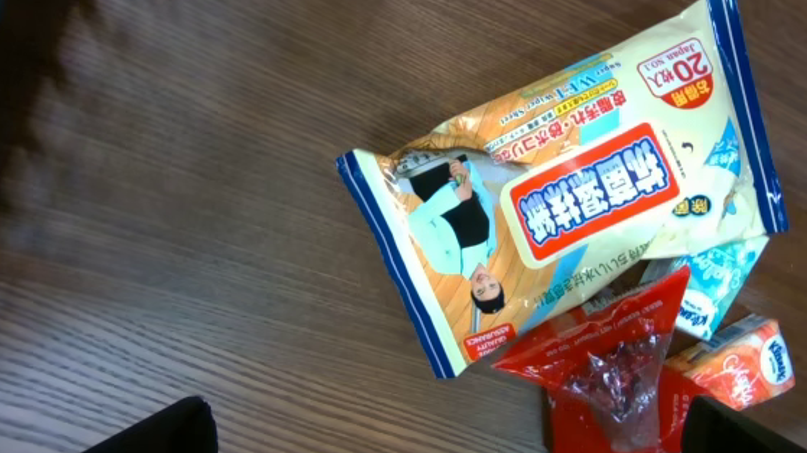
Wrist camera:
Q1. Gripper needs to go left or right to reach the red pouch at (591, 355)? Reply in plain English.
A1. My answer: right.

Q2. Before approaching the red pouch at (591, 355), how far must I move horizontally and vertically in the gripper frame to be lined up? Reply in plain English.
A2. Move 73 mm right and 78 mm down.

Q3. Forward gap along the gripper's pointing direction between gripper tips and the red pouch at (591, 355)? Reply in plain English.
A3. Roughly 122 mm.

